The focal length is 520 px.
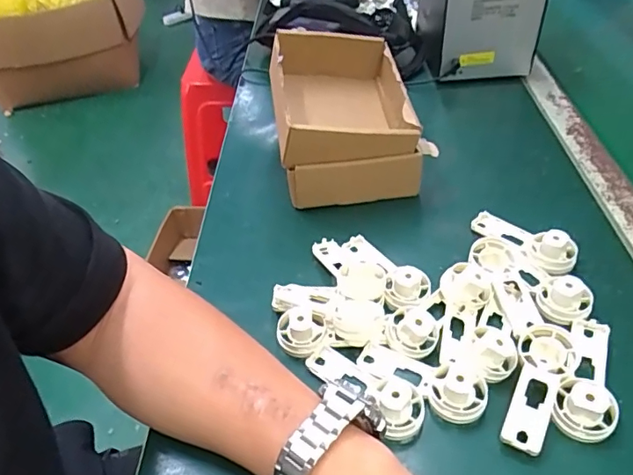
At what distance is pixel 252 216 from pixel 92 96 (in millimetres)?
1783

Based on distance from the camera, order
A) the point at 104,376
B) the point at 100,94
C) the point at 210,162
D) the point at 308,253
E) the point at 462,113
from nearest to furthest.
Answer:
the point at 104,376 → the point at 308,253 → the point at 462,113 → the point at 210,162 → the point at 100,94

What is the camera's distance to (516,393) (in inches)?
14.01

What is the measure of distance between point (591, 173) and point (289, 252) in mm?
339

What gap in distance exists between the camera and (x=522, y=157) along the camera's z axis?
569 millimetres

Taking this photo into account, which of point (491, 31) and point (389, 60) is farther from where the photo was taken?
point (491, 31)

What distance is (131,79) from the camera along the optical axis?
2.242 m

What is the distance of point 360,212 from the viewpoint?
0.534 meters

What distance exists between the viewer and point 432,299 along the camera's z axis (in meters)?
0.428

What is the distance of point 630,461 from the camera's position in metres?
0.337

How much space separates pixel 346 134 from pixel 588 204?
0.256m

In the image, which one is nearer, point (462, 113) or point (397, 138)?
point (397, 138)

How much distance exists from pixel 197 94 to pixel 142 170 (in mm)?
473

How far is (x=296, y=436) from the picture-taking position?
30.0 centimetres

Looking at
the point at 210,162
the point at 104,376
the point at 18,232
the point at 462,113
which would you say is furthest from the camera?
the point at 210,162

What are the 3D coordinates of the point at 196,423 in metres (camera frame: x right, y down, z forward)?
(-0.077, 0.119, 0.327)

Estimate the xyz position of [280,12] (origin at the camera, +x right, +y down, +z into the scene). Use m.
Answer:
(-0.056, -0.353, 0.807)

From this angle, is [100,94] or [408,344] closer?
[408,344]

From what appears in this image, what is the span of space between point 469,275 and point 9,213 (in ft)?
1.070

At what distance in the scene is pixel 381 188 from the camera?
530 mm

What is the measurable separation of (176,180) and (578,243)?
1.376 meters

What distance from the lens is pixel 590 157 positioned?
58.7 centimetres

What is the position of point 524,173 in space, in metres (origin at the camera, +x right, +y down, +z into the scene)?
(0.215, -0.066, 0.544)
